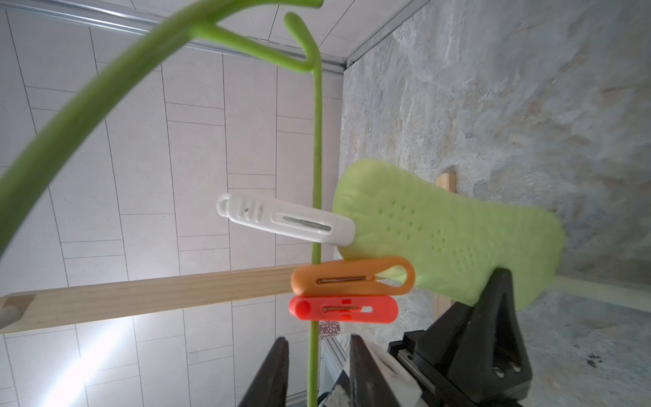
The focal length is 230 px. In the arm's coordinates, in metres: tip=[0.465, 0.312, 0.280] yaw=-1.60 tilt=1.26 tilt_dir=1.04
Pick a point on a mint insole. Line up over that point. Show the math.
Mint insole: at (459, 236)
Where the gripper would land: (622, 288)
Gap right in the image ≈ -0.016 m
Gap up in the image ≈ 0.040 m
Image right, in the arm's axes = (cos(yaw), sin(yaw)) = (cos(-1.60), sin(-1.60)) = (-0.029, -1.000)
Image up, in the arm's axes = (-sin(yaw), cos(yaw)) = (1.000, -0.029)
Move = gap right · image right + gap up · image up = -0.016 · (-0.029, -1.000) + 0.040 · (1.000, -0.029) = (0.040, 0.015) m
Target = tip + move = (0.465, 0.312) + (0.040, 0.015) = (0.505, 0.327) m
Distance to move = √(0.040² + 0.015²) = 0.043 m
Already lined up (within 0.02 m)? 0.043 ≥ 0.02, so no
